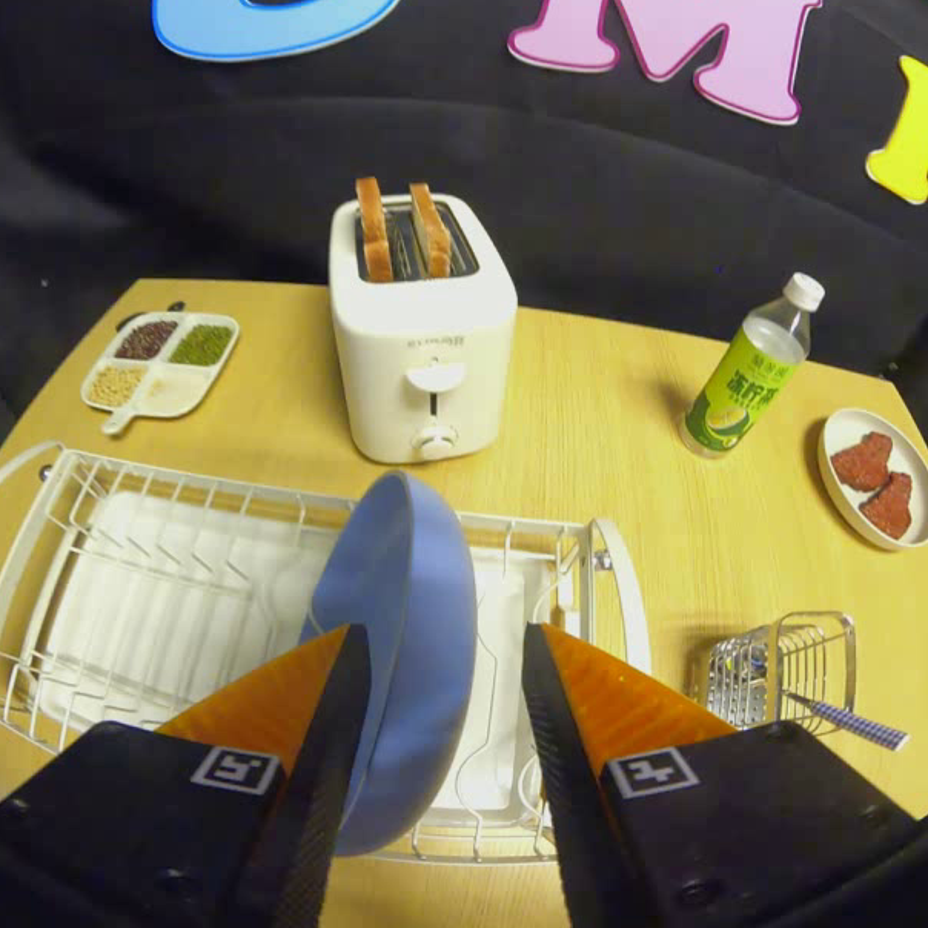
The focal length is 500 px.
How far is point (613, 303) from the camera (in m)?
0.65
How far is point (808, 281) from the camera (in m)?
0.31
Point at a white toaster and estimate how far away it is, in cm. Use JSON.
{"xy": [424, 329], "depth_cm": 29.7}
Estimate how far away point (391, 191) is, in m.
0.52
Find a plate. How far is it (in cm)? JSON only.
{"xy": [848, 421], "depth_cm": 47.4}
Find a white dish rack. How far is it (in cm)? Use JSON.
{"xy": [165, 563], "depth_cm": 31.2}
